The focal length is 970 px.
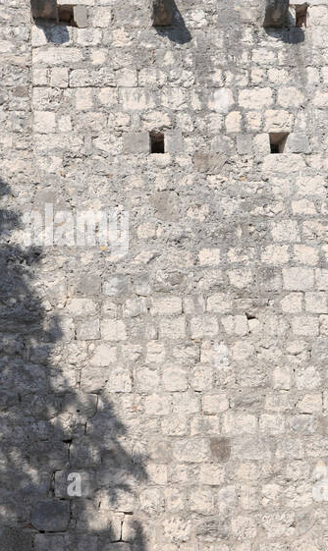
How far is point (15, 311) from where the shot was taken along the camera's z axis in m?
8.76

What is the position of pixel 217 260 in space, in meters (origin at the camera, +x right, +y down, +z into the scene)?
(0.48, -0.14, 8.97)

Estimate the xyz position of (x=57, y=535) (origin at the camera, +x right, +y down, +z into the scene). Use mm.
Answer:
(-914, 2229, 8247)

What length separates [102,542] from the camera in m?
8.26

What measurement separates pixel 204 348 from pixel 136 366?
0.64 m

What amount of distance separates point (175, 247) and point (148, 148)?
99cm

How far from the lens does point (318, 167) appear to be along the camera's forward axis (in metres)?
9.27

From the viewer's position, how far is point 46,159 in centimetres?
907

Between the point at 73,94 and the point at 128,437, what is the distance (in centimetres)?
329

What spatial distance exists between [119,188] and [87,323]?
133cm

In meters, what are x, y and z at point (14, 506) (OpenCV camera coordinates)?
(-1.29, 1.99, 8.28)

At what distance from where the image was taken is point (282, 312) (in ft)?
29.2

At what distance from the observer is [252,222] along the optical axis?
358 inches

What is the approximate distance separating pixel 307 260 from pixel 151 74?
7.64 feet

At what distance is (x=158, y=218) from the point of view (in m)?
9.04

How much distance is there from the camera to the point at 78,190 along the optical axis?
9035mm

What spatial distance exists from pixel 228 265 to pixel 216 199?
641mm

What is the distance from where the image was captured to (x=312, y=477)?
8.54 meters
